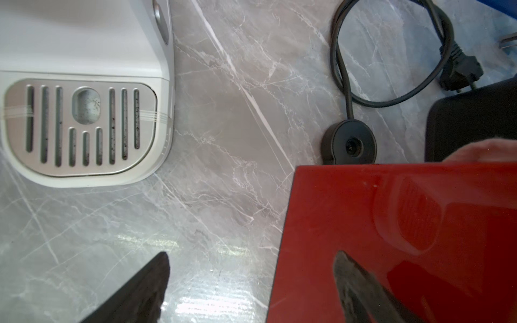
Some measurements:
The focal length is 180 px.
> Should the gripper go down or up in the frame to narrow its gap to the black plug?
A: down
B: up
B
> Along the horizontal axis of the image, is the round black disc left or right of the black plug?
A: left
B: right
A
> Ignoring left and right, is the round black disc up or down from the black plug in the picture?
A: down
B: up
A
